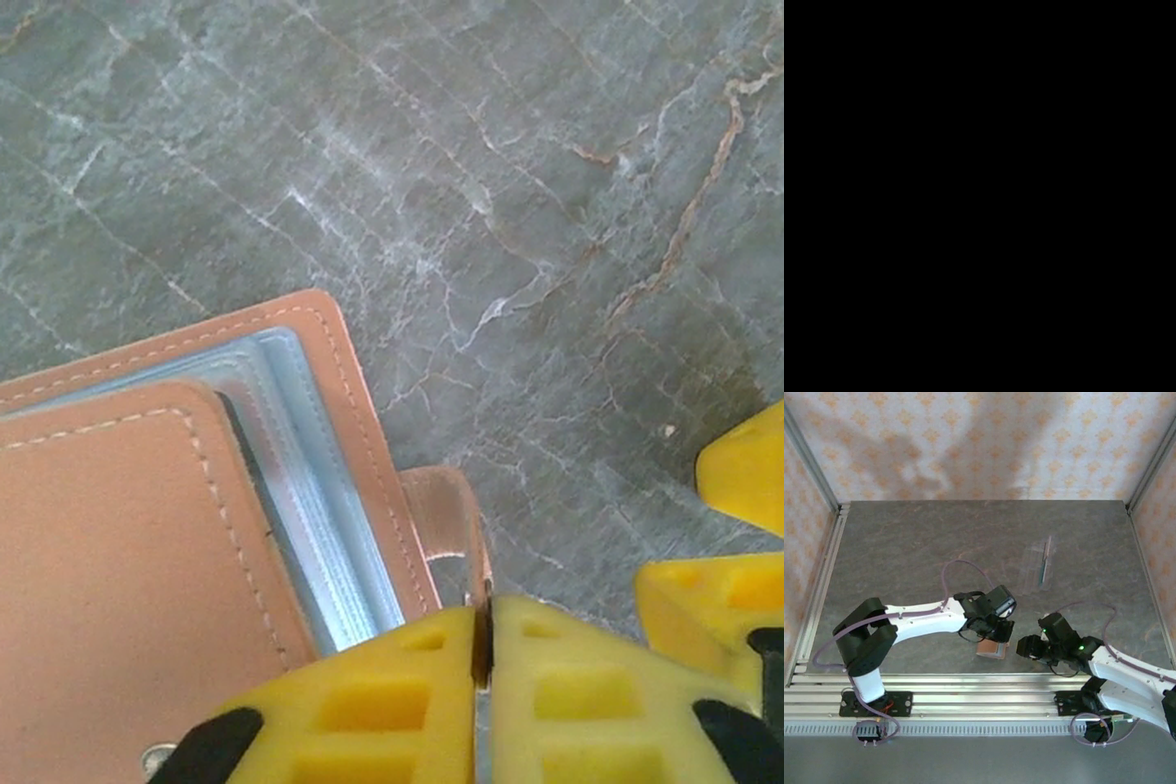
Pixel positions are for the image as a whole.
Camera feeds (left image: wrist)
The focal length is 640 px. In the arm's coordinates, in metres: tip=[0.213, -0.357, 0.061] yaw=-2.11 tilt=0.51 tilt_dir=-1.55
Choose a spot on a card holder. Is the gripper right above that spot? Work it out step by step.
Card holder: pixel (101, 557)
Spot straight below the gripper: (410, 534)
Error right in the image ≈ -0.052 m
Error up in the image ≈ 0.011 m (as if seen from straight overhead; perspective puts the point's pixel below the landing spot)
Image right, in the arm's axes = (cos(yaw), sin(yaw)) = (cos(-2.11), sin(-2.11)) = (-0.513, -0.858)
Image up, in the arm's axes = (-sin(yaw), cos(yaw)) = (0.858, -0.513)
Move = error right * image right + error up * image up = -0.052 * (-0.513, -0.858) + 0.011 * (0.858, -0.513) = (0.036, 0.039) m
Target = tip + move = (0.213, -0.357) + (0.036, 0.039) = (0.249, -0.318) m
Length of the move = sqrt(0.036^2 + 0.039^2) = 0.053 m
Lined up (within 0.02 m)? 0.053 >= 0.02, so no
